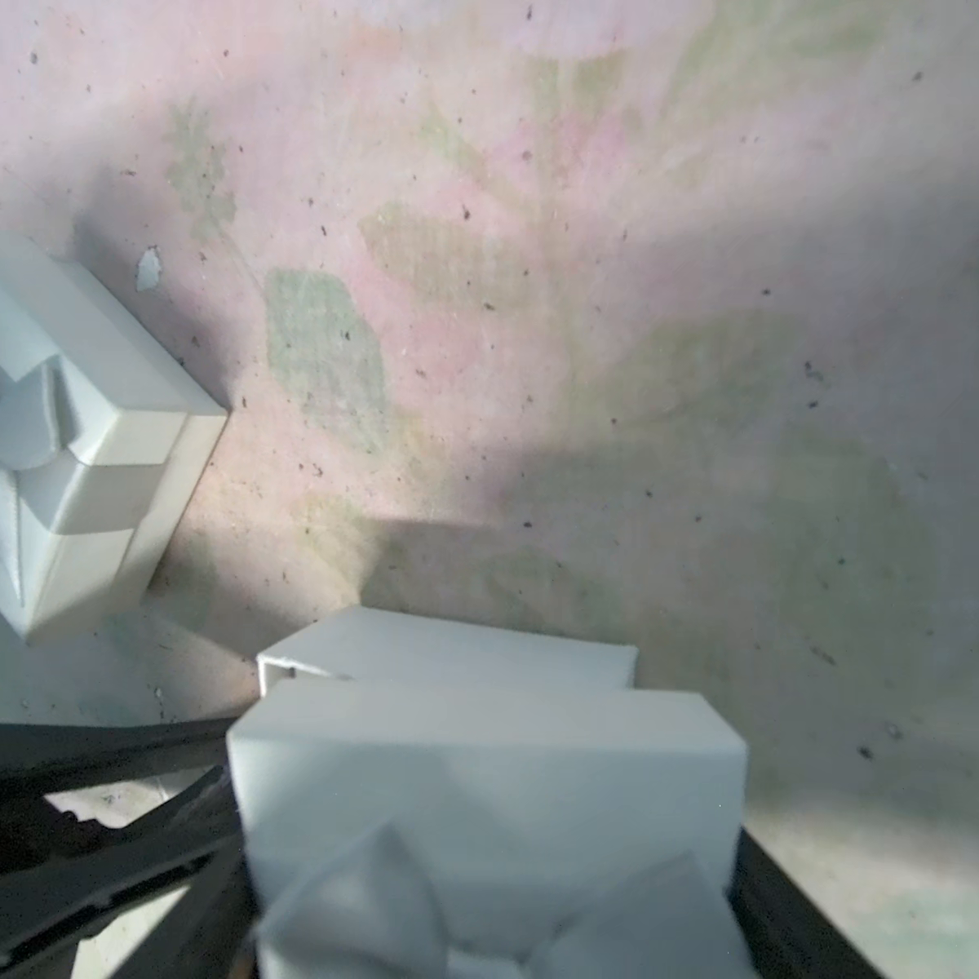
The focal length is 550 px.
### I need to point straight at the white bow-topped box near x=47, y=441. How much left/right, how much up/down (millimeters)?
left: 95, up: 46

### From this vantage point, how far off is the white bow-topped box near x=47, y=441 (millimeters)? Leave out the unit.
121

